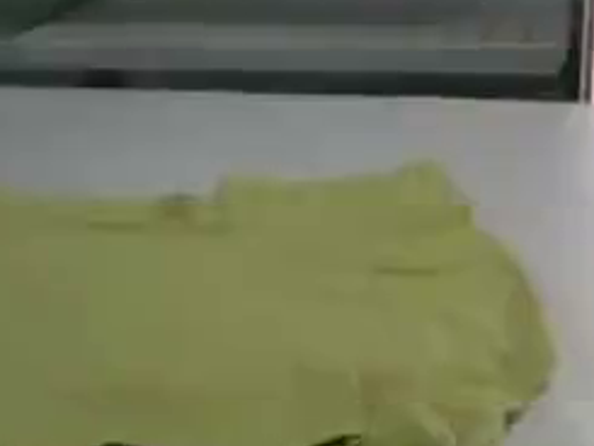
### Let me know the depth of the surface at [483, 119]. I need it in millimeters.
The camera is 636 millimeters from the surface at [483, 119].

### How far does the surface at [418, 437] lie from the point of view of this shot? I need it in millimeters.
The camera is 275 millimeters from the surface at [418, 437].

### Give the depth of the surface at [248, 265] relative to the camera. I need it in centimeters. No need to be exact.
I'd say 43 centimeters.

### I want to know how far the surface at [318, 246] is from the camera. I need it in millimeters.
448 millimeters or so.

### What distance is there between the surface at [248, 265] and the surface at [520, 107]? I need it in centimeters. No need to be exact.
That's roughly 33 centimeters.

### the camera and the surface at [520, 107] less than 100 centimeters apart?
Yes.

